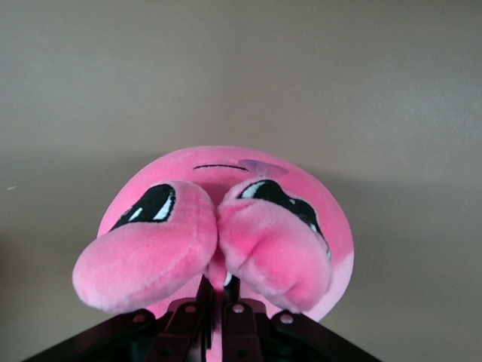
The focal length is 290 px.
Operator: wondering how long the toy at <220, 213> is
Robot: approximately 163 millimeters
Operator: Guess how far the toy at <220, 213> is from the lens.
Robot: approximately 129 millimeters
